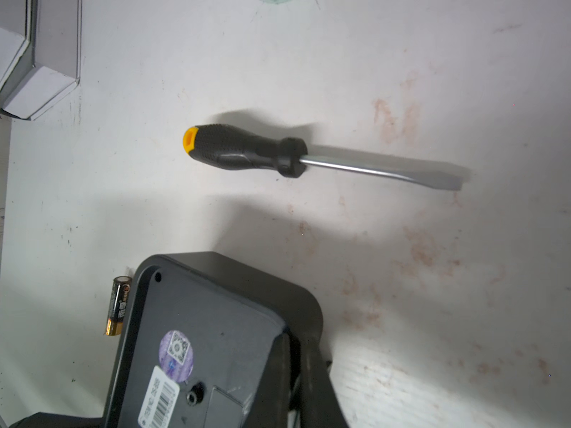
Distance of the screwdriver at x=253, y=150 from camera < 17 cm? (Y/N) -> Y
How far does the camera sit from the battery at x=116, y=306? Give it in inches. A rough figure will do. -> 8 in
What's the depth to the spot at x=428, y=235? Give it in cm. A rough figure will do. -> 10 cm
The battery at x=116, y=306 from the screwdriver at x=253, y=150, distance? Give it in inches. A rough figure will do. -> 7 in
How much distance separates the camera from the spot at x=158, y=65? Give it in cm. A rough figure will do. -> 21 cm
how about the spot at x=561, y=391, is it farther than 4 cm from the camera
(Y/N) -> Y
